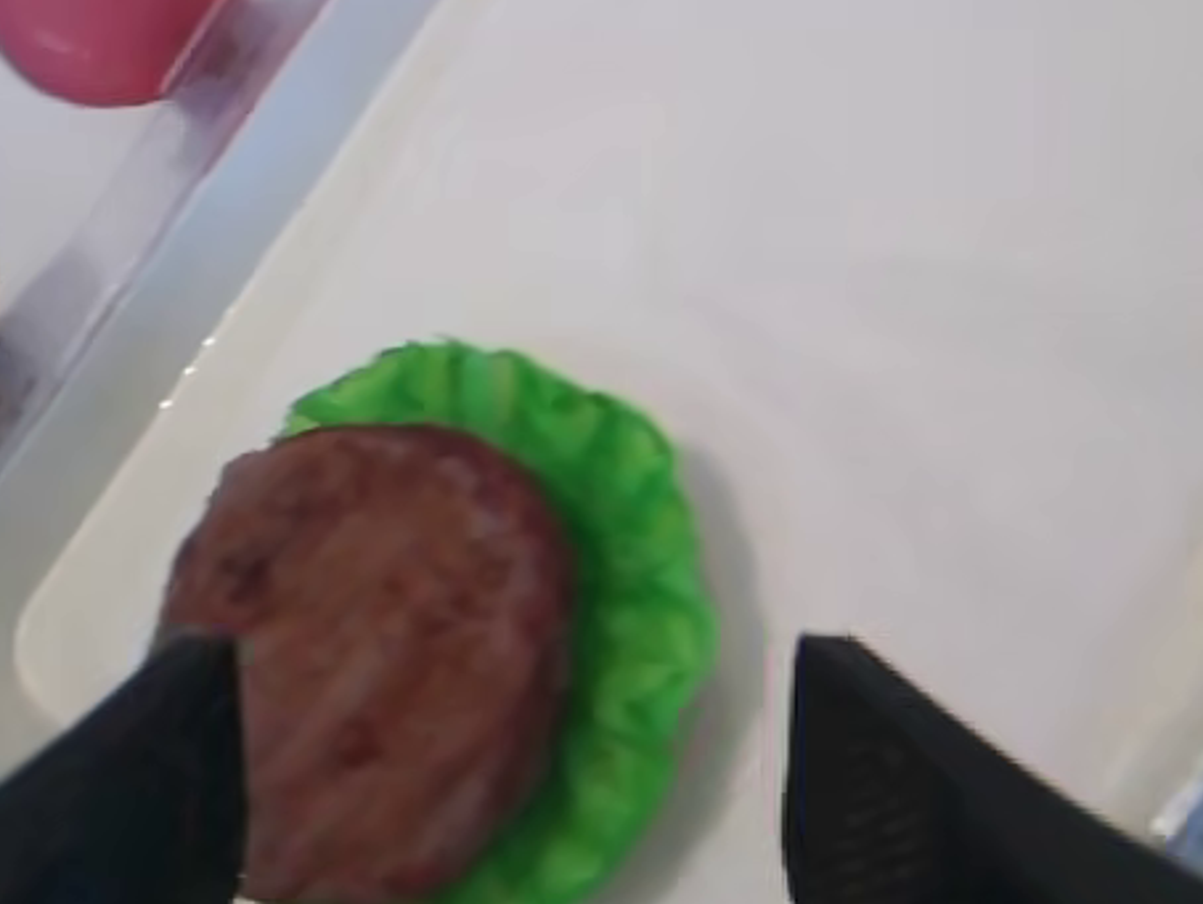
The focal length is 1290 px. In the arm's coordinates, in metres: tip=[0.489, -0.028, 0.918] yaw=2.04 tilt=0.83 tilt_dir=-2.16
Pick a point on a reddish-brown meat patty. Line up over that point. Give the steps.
Reddish-brown meat patty: pixel (388, 568)
Where the gripper would land: (846, 803)
Gap right in the picture ≈ -0.066 m
Gap up in the picture ≈ 0.039 m
Picture right, in the arm's axes = (cos(yaw), sin(yaw)) = (cos(2.04), sin(2.04)) = (-0.452, 0.892)
Picture up, in the arm's axes = (-sin(yaw), cos(yaw)) = (-0.892, -0.452)
Move = gap right * picture right + gap up * picture up = -0.066 * (-0.452, 0.892) + 0.039 * (-0.892, -0.452) = (-0.005, -0.076) m
Goal = tip + move = (0.489, -0.028) + (-0.005, -0.076) = (0.484, -0.104) m
Distance to move = sqrt((-0.005)^2 + (-0.076)^2) = 0.076 m
Lined up already (within 0.02 m)? 0.076 >= 0.02, so no
